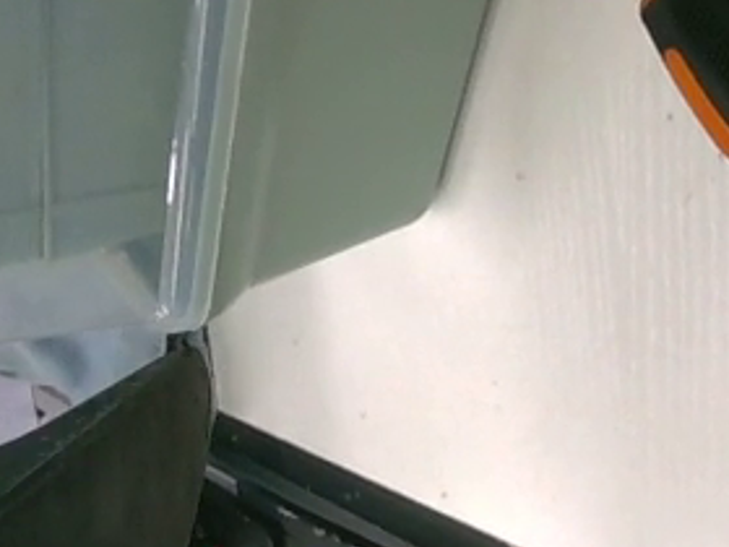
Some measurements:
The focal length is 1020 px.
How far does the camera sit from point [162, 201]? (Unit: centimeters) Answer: ~32.4 centimeters.
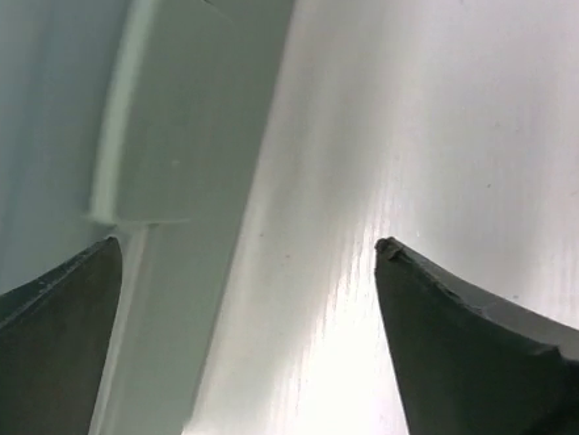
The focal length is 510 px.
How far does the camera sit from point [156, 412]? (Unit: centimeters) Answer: ~28.1 centimeters.
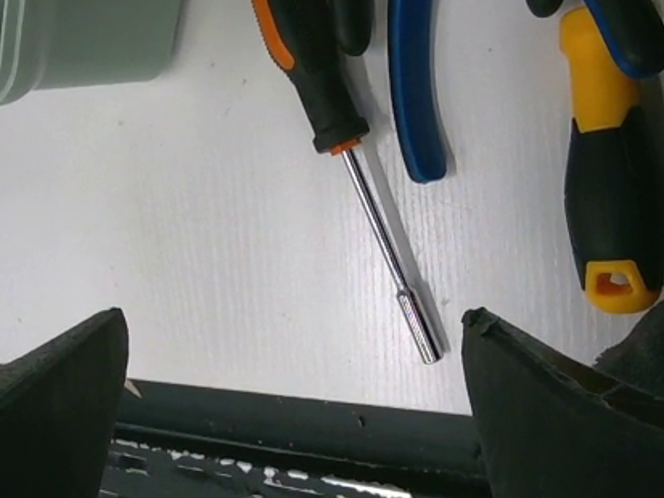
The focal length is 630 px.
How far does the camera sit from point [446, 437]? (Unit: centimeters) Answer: ~29.1 centimeters.
